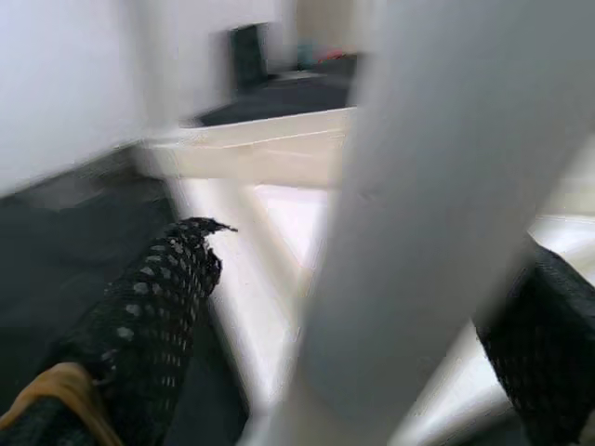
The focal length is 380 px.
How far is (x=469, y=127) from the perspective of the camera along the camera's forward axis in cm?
6.7

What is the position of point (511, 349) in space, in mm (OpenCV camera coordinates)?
(39, 24, 68)

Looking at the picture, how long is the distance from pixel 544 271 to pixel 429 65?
43 mm

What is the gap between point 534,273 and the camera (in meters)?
0.069

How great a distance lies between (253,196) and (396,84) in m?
0.314

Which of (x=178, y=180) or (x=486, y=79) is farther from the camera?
(x=178, y=180)

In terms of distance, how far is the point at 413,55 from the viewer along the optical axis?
0.070m

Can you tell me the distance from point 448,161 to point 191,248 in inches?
2.21

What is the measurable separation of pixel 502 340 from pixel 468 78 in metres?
0.048

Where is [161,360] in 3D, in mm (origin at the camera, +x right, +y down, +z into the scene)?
(-23, 24, 63)

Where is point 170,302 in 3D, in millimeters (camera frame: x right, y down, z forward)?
(-23, 15, 68)

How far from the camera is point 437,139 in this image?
69 millimetres

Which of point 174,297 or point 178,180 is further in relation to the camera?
point 178,180

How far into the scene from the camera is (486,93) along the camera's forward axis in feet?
0.212

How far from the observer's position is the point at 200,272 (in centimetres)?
8.3

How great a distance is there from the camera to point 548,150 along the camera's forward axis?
0.223ft

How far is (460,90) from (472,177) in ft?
0.053

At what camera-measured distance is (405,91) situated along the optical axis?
2.83 inches

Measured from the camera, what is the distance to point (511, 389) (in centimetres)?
7.0
